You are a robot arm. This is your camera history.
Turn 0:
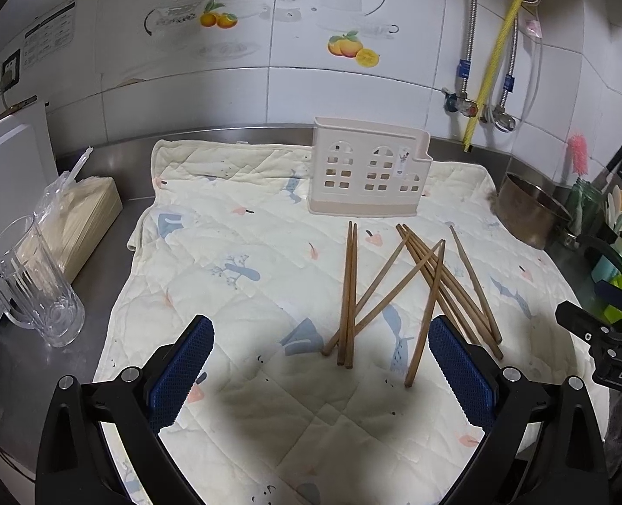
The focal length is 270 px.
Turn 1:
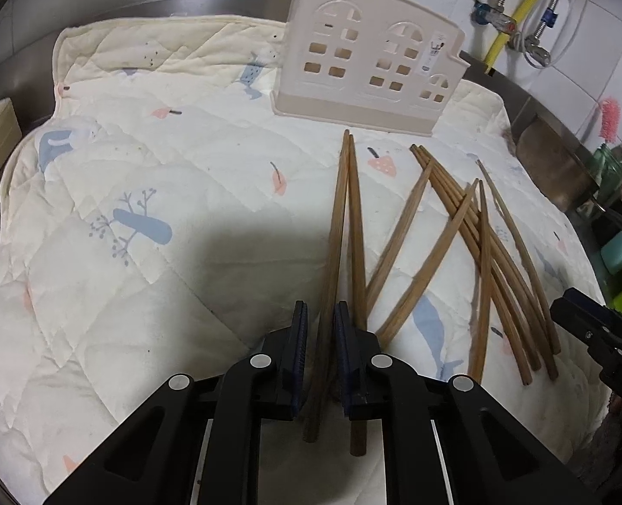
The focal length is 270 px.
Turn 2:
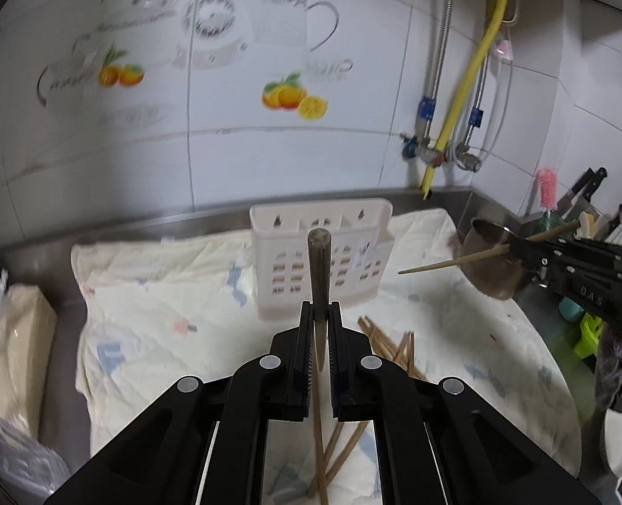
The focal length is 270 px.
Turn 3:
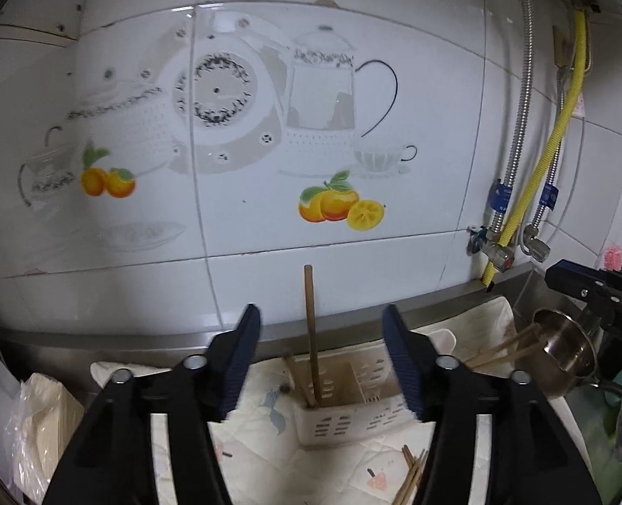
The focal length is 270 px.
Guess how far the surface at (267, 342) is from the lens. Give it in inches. 12.3 inches
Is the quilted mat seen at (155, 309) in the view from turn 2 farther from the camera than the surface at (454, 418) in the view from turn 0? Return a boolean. true
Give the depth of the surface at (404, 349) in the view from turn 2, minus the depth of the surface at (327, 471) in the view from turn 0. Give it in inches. 7.2 inches
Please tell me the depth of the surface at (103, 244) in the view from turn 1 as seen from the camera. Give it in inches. 4.8 inches
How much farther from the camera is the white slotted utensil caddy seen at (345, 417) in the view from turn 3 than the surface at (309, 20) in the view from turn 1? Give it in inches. 3.0 inches
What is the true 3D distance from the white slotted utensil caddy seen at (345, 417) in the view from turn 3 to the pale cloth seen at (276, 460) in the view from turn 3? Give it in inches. 5.4 inches
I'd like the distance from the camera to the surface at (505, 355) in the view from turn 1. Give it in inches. 5.3 inches
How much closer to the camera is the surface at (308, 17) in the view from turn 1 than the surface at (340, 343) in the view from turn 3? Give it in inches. 8.0 inches
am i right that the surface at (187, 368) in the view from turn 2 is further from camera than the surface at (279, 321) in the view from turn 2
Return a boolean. false
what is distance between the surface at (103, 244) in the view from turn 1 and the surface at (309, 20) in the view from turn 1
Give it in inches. 8.5 inches
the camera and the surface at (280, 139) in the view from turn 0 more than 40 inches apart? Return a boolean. false
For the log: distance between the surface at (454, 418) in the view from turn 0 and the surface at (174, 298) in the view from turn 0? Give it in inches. 12.1 inches
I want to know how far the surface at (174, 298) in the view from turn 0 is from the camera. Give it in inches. 10.5 inches
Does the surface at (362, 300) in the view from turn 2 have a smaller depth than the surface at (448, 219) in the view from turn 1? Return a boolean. false
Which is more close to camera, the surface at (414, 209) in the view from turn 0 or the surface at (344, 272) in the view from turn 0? the surface at (344, 272) in the view from turn 0
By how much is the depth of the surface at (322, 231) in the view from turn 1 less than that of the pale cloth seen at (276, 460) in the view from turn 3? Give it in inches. 4.0 inches
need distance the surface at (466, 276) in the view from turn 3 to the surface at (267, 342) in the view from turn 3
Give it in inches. 13.6 inches
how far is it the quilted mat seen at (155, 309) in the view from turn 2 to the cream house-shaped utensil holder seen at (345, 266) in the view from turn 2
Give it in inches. 10.8 inches
